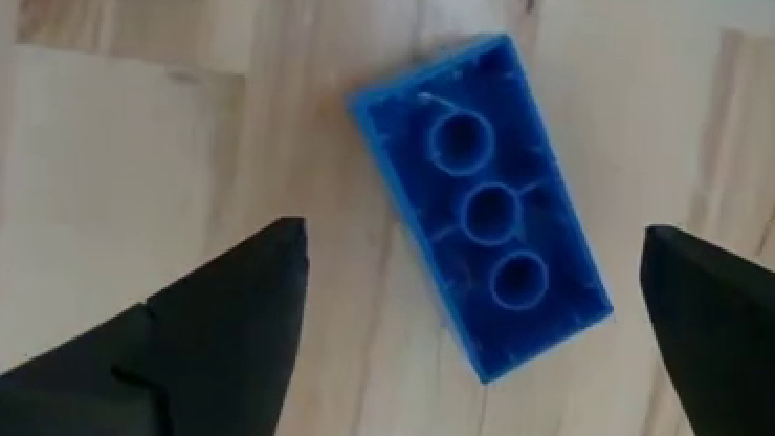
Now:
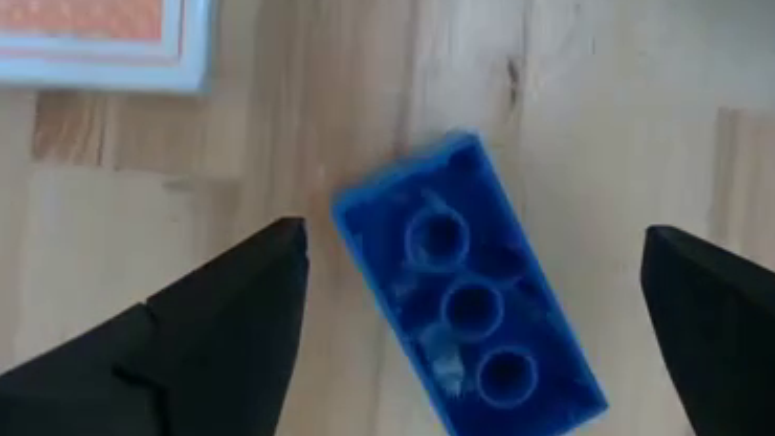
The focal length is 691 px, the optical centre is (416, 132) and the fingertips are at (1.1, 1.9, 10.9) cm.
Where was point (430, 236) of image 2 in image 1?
[450, 137]
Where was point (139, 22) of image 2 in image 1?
out of view
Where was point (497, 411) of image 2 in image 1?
[508, 314]
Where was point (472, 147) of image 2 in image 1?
[502, 49]
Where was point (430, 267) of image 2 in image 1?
[452, 169]
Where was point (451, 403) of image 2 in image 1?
[463, 305]
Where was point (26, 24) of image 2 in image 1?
out of view
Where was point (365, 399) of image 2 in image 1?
[370, 298]
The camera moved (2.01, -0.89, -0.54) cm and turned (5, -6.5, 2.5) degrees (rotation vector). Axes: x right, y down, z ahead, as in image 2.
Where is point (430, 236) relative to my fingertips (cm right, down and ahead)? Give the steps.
Match in image 1: (450, 137)
Lens distortion: small
Corrected for the turn = (450, 137) rotated by (-5, 6.5, -2.5) degrees = (531, 195)
Disparity in x = 531 − 430 = 101 px
Pixels from centre = 531 − 416 = 115 px
Depth = (focal length × move right − pixels from centre × move ahead) / disparity = (691 × 2.01 − 115 × (-0.54)) / 101 = (1388.91 − (-62.1)) / 101 = 1451.01 / 101 = 14.4 cm
Right of the camera = (x − centre x) × depth / focal length = (430 − 416) × 14.4 / 691 = 0.3 cm
Down from the camera = (y − centre y) × depth / focal length = (236 − 132) × 14.4 / 691 = 2.2 cm
Offset = (right, down, depth) − fingertips = (0.3, 2.2, 14.4) − (1.1, 1.9, 10.9) = (-0.8, 0.3, 3.5) cm
If I closed now, would that point be between the fingertips? no
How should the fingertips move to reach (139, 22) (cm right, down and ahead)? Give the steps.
Match in image 1: out of view, so can't triangulate
Depth by eye ≈ 13.0 cm
Right of the camera = (x − centre x) × depth / focal length = (139 − 416) × 13.0 / 691 = -5.2 cm
Down from the camera = (y − centre y) × depth / focal length = (22 − 132) × 13.0 / 691 = -2.1 cm
Offset = (right, down, depth) − fingertips = (-5.2, -2.1, 13.0) − (1.1, 1.9, 10.9) = (-6.3, -4.0, 2.1) cm
If I closed now, would that point be between the fingertips? no
